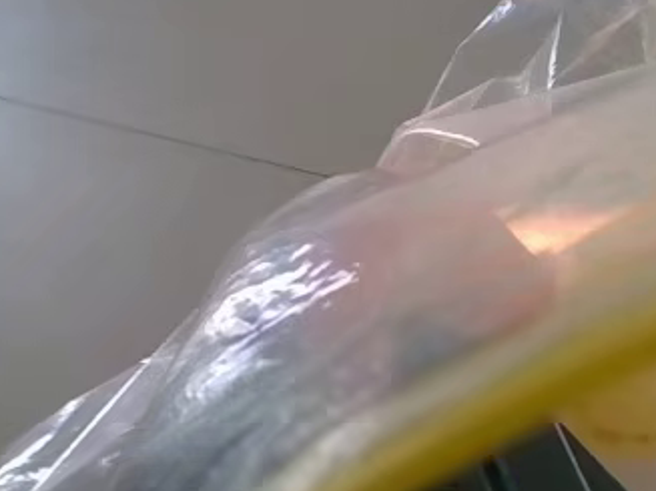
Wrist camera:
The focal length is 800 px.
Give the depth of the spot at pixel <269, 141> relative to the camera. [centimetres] 32.6 centimetres
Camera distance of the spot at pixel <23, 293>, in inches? 11.6 inches
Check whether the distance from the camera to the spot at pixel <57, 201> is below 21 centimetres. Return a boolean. false
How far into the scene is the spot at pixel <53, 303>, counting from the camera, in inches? 11.1 inches
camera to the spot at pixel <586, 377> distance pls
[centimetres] 7.9 centimetres
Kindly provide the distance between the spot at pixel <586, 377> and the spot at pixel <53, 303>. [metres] 0.239 metres
